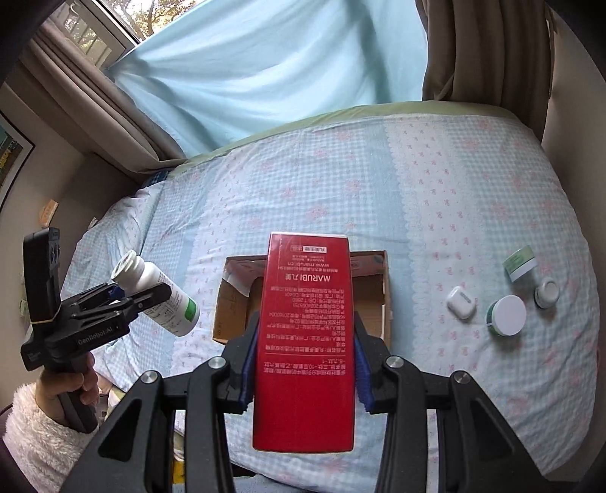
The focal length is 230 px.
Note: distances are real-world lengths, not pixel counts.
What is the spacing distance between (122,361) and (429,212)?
3.574 feet

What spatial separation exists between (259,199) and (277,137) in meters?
0.264

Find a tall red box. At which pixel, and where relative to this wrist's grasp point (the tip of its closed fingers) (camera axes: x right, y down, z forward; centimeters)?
[306, 337], offset (0.0, -0.5, -3.8)

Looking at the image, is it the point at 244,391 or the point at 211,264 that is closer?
the point at 244,391

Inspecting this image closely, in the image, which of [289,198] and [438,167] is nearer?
[438,167]

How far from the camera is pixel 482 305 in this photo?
0.328 m

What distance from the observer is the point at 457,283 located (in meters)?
0.364

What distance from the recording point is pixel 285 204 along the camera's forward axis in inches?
23.08

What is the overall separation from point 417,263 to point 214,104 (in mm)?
1073

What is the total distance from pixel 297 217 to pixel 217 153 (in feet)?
1.796

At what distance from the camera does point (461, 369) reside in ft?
0.995

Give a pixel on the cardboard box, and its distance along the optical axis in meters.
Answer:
(369,299), 0.420 meters

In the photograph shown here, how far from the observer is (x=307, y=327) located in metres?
0.093

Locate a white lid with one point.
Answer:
(508,314)

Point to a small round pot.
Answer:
(547, 292)

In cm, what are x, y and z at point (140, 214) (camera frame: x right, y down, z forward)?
(-71.7, -20.1, 82.6)

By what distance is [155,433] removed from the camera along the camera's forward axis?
4.2 centimetres

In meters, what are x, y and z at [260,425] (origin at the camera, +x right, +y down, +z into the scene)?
(-0.017, 0.065, 0.073)

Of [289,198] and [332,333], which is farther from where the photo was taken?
[289,198]

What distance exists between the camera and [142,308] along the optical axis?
0.174 m

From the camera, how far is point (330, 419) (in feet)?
0.248

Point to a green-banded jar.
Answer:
(521, 261)

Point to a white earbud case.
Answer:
(459, 303)
